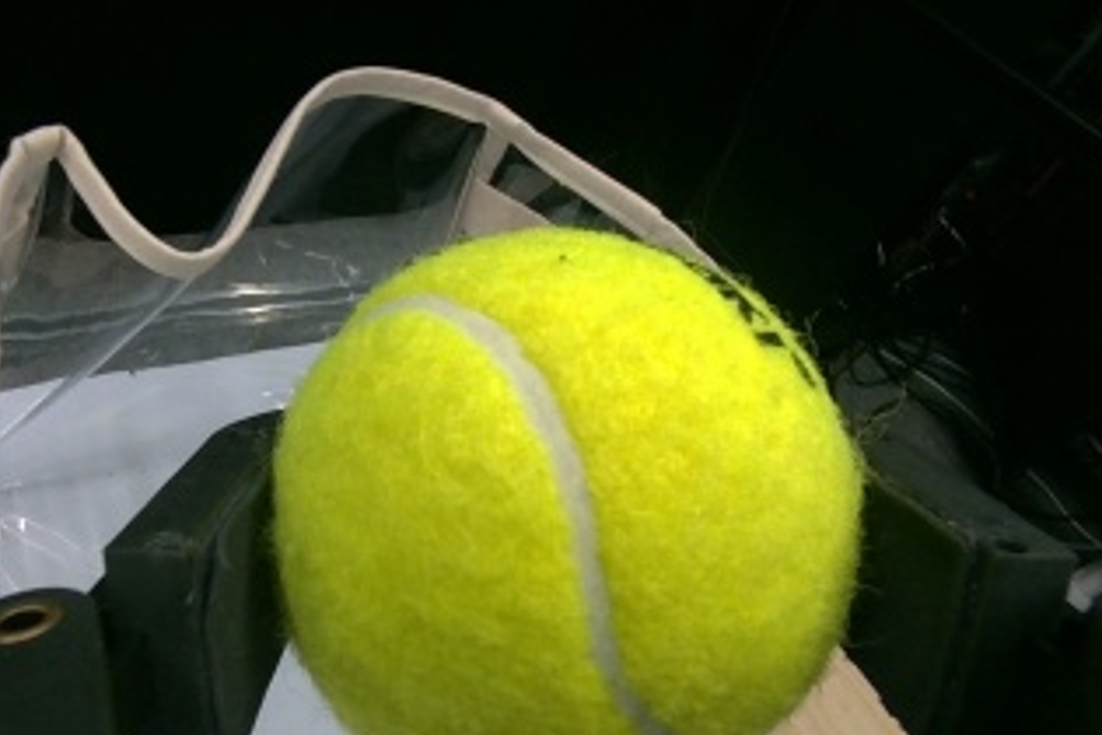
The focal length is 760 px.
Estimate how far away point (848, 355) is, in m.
1.673
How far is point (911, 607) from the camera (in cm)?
7.7
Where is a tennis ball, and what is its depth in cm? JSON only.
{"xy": [571, 474], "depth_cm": 6.3}
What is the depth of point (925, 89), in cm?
122.0
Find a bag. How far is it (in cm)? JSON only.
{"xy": [103, 432], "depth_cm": 39.7}
